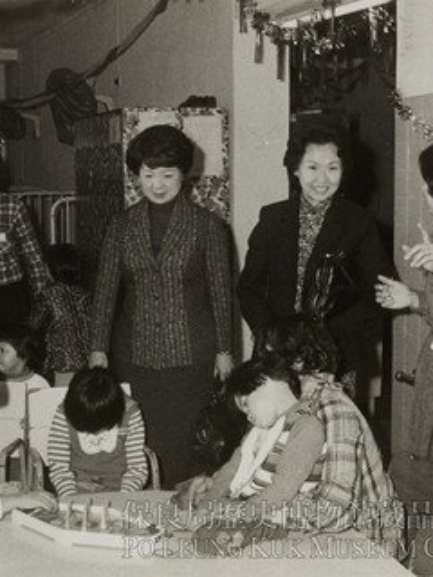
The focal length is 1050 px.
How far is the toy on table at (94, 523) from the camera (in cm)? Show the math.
Edges: (12, 519), (159, 530)
True span: about 34.4 cm
Span in pixels = sqrt((159 - 12)^2 + (530 - 519)^2) = 147 px
Distance from the camera = focal length * true span / span in pixels = 1050 * 34.4 / 147 = 245.7 cm
